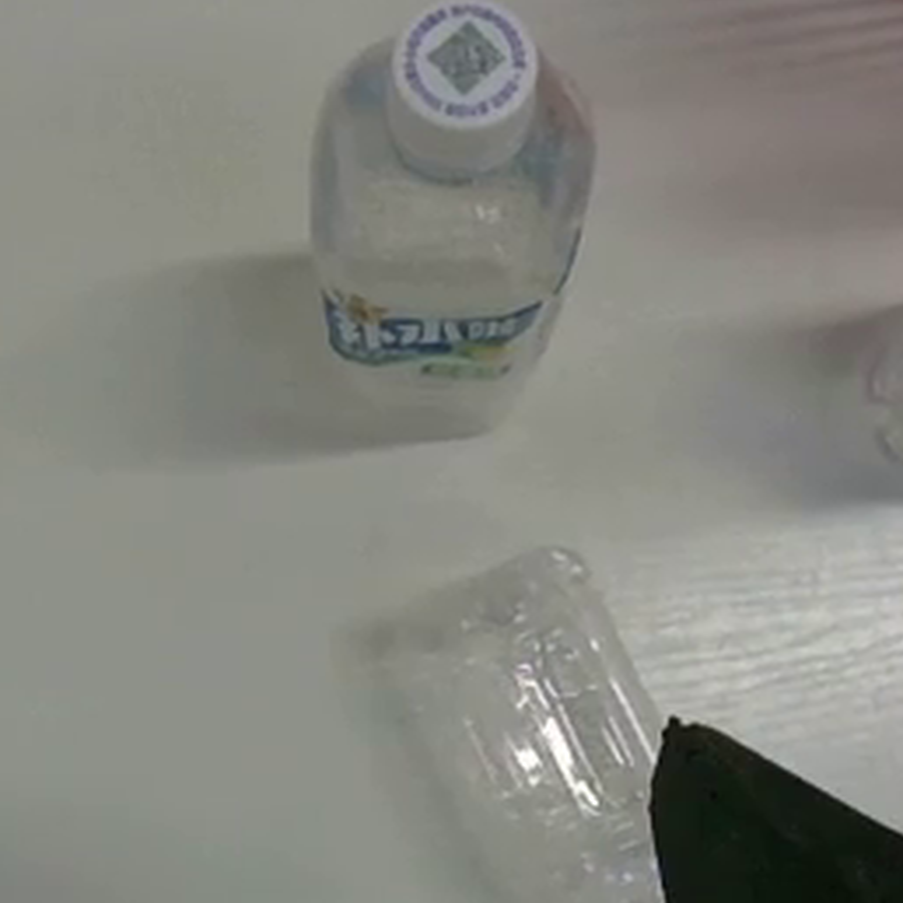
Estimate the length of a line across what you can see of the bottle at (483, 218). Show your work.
Real size ≈ 6.2 cm
Opposite edges: (313, 218), (582, 218)
Apparent size = 582 - 313 = 269 px
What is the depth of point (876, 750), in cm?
43.3
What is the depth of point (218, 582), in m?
0.453
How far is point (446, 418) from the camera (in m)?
0.437
